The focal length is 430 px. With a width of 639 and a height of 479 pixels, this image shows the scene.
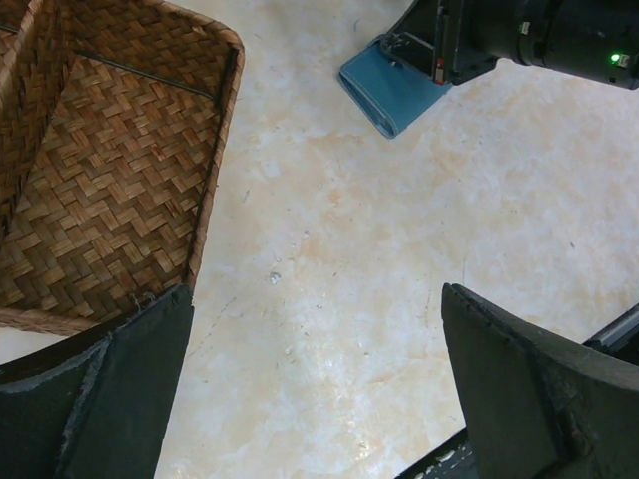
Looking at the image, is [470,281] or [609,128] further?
[609,128]

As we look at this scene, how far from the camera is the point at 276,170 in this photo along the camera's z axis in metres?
0.335

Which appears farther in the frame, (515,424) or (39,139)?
(39,139)

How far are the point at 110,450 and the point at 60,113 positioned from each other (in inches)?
10.46

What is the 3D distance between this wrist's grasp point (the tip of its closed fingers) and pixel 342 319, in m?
0.180

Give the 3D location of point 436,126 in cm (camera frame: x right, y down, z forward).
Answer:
(11.2, -10.8, 41.1)

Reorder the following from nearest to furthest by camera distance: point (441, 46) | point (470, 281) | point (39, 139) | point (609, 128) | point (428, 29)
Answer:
point (39, 139)
point (441, 46)
point (428, 29)
point (470, 281)
point (609, 128)

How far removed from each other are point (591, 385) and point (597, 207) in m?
0.479

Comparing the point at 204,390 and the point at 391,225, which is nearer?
the point at 204,390

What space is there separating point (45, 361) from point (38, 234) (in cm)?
21.7

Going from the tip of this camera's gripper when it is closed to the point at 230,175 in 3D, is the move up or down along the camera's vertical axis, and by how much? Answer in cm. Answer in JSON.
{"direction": "up", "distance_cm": 6.7}

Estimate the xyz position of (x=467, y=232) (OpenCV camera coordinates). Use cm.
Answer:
(13.4, -0.7, 39.1)

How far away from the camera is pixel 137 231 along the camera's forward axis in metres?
0.283

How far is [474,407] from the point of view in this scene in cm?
11.8

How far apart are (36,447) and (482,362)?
99 mm

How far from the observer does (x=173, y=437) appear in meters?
0.261

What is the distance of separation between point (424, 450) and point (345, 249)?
0.161m

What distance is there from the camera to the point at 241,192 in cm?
32.0

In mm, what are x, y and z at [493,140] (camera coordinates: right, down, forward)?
(176, -100, 436)

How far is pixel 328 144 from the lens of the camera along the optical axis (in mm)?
360

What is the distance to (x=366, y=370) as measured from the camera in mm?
320

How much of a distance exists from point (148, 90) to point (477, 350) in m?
0.290

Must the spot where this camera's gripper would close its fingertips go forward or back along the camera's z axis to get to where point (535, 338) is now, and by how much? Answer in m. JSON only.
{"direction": "back", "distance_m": 0.050}

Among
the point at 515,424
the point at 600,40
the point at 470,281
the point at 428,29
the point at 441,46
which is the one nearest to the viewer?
the point at 515,424

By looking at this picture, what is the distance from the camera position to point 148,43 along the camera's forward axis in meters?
0.283

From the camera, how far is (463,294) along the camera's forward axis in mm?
136

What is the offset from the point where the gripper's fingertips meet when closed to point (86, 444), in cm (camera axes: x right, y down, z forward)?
(-4.4, 2.0, -6.7)
